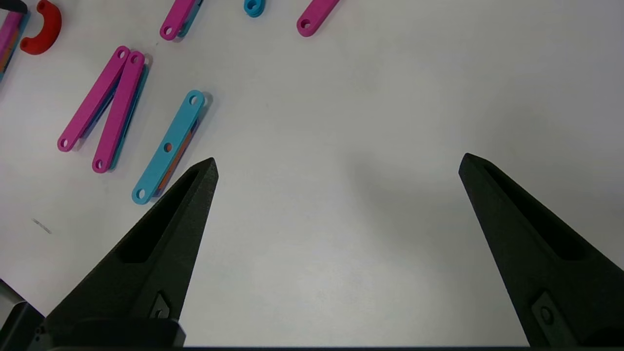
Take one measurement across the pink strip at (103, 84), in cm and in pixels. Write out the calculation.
Physical span ≈ 12.8 cm
Edges: (61, 151), (127, 48)
Apparent span = √((127 − 61)² + (151 − 48)²) = 122 px
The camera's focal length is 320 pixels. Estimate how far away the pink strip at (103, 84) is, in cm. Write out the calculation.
Distance = focal length × physical span / apparent span = 320 × 12.8 / 122 = 33.6 cm
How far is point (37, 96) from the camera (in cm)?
37.1
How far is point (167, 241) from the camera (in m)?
0.082
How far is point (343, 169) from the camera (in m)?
0.256
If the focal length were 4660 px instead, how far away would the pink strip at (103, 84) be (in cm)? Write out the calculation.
Distance = focal length × physical span / apparent span = 4660 × 12.8 / 122 = 488.9 cm
